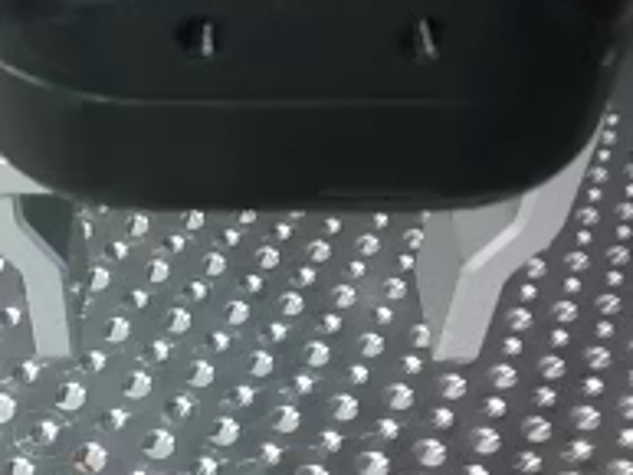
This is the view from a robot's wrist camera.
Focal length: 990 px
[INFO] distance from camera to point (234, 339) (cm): 30.5
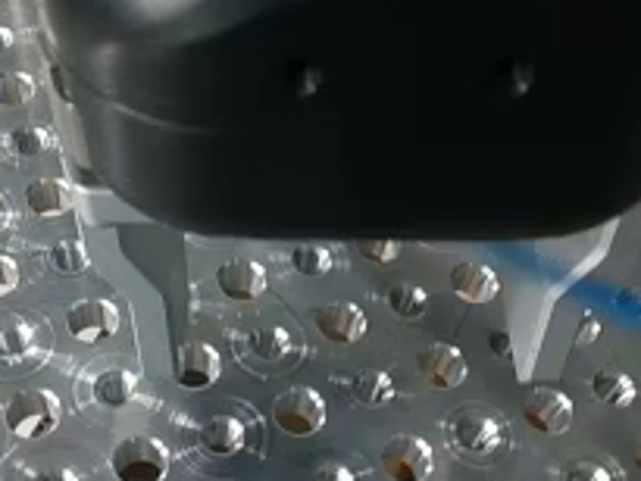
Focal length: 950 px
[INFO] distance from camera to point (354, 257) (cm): 18.3
